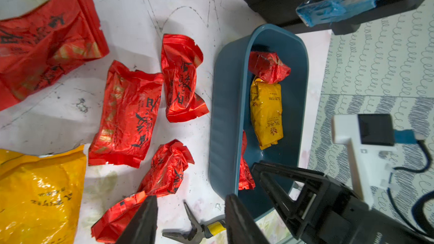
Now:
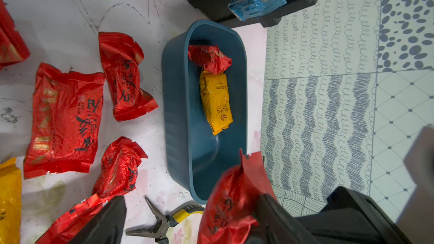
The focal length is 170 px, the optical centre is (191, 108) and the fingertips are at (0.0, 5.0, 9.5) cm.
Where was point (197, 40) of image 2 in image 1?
[255, 46]
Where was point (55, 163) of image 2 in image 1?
[114, 155]
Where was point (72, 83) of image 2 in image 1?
[135, 81]
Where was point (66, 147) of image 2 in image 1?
[125, 141]
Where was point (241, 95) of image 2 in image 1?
[297, 109]
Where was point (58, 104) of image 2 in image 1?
[122, 100]
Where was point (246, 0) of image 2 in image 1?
[321, 3]
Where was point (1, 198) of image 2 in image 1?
[70, 180]
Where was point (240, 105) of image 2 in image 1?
[294, 120]
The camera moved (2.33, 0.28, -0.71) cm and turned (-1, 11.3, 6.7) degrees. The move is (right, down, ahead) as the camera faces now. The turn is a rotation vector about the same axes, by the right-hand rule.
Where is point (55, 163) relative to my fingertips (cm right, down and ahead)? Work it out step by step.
Same point in image 1: (114, 155)
Lens distortion: small
With the camera's turn undone = (114, 155) rotated by (1, -11.3, -6.7) degrees = (77, 169)
Disparity in x = 77 - 55 = 22 px
Pixels from centre = 77 - 191 = -114 px
Depth = (focal length × move right - pixels from centre × move ahead) / disparity = (170 × 2.33 - (-114) × (-0.71)) / 22 = (396.1 - 80.94) / 22 = 315.16 / 22 = 14.3 cm
Right of the camera ≈ -11.4 cm
Down from the camera ≈ 4.3 cm
From the fingertips = (right, down, depth) - fingertips = (-11.4, 4.3, 14.3) - (0.0, 5.0, 9.5) = (-11.4, -0.7, 4.8) cm
If I closed now, would that point be between the fingertips? no
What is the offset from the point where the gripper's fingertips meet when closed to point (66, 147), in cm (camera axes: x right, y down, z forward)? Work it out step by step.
Same point in image 1: (125, 141)
Lens distortion: small
With the camera's turn undone = (125, 141) rotated by (1, -11.3, -6.7) degrees = (88, 151)
Disparity in x = 88 - 66 = 22 px
Pixels from centre = 88 - 191 = -103 px
Depth = (focal length × move right - pixels from centre × move ahead) / disparity = (170 × 2.33 - (-103) × (-0.71)) / 22 = (396.1 - 73.13) / 22 = 322.97 / 22 = 14.7 cm
Right of the camera ≈ -10.8 cm
Down from the camera ≈ 3.1 cm
From the fingertips = (right, down, depth) - fingertips = (-10.8, 3.1, 14.7) - (0.0, 5.0, 9.5) = (-10.8, -1.9, 5.2) cm
If I closed now, would that point be between the fingertips? no
